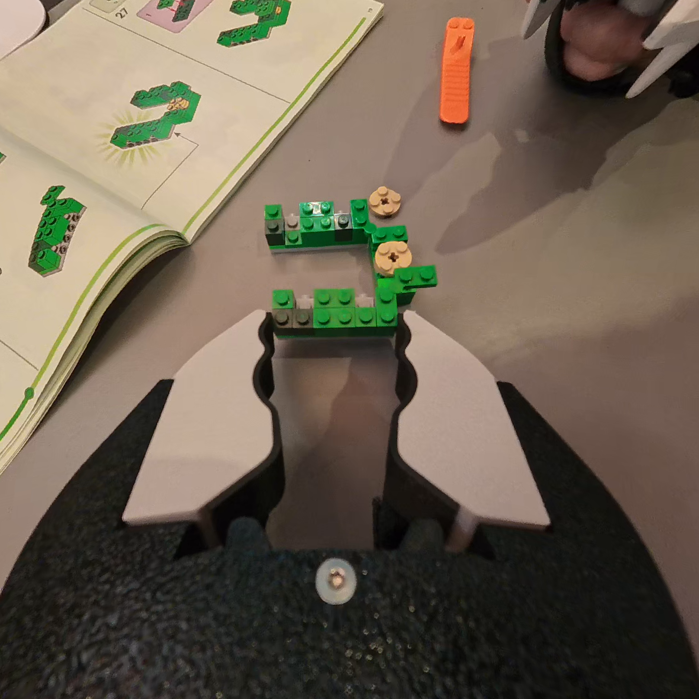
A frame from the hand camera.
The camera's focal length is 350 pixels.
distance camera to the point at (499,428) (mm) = 81
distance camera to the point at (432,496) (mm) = 68
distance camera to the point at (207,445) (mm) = 73
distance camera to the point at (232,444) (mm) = 74
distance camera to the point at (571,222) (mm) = 180
